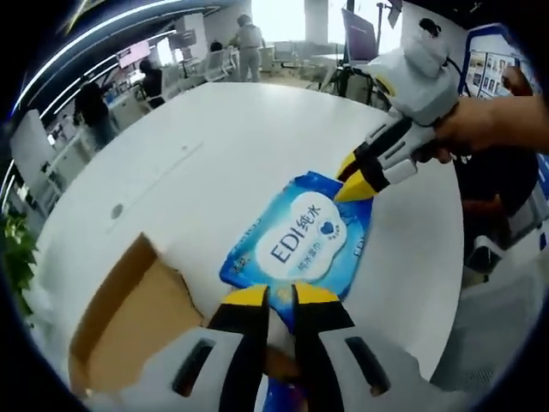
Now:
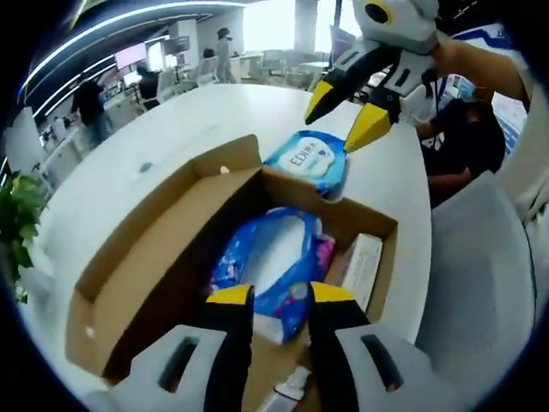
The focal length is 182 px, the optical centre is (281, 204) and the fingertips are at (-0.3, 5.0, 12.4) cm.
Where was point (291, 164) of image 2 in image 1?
[272, 260]
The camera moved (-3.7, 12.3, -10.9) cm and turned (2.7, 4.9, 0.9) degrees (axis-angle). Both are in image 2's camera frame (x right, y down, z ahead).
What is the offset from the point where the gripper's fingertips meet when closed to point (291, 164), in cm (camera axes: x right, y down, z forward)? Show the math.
Match in image 1: (272, 260)
Lens distortion: small
Without the rotation = (272, 260) rotated by (-2.7, -4.9, -0.9) degrees = (257, 270)
Parallax in y = 270 - 164 = 106 px
Pixels from centre = 270 - 204 = 66 px
Depth = (focal length * move down - pixels from centre * move ahead) / parallax = (182 * 12.3 - 66 * (-10.9)) / 106 = (2238.6 - (-719.4)) / 106 = 2958 / 106 = 27.9 cm
Right of the camera: about 1.6 cm
Down from the camera: about -6.3 cm
Offset = (right, down, depth) - fingertips = (1.6, -6.3, 27.9) - (-0.3, 5.0, 12.4) = (1.9, -11.3, 15.5) cm
Would closing now pinch that exact spot? no
